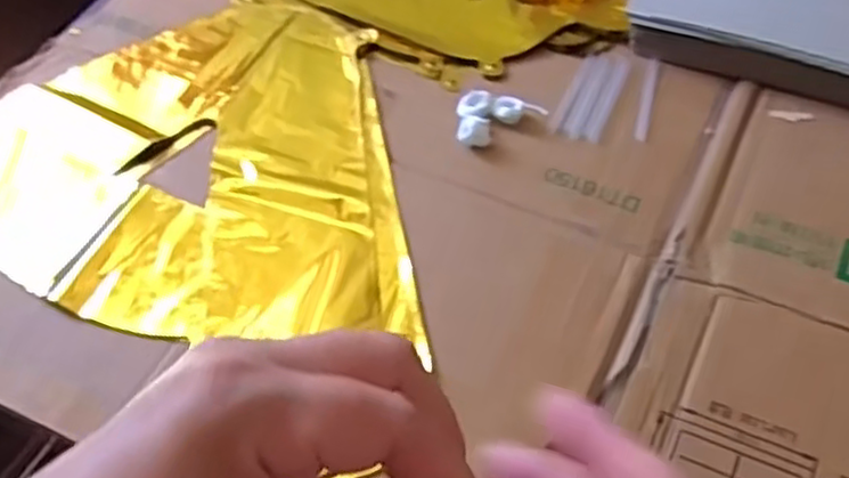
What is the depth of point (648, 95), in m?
0.536
